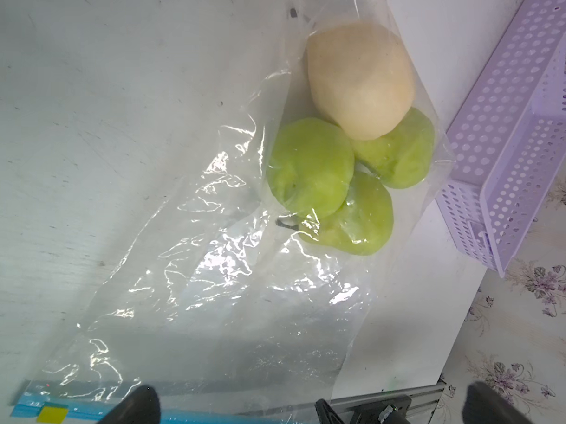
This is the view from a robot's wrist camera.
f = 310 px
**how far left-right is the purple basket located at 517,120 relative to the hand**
My estimate is 0.240 m right.

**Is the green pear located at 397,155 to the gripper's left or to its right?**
Pretty sure it's right.

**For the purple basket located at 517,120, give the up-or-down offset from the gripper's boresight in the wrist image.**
It's 0.023 m up.

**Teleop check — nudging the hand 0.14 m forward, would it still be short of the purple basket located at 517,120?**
Yes.

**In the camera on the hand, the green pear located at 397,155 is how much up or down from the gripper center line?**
Approximately 0.013 m up.

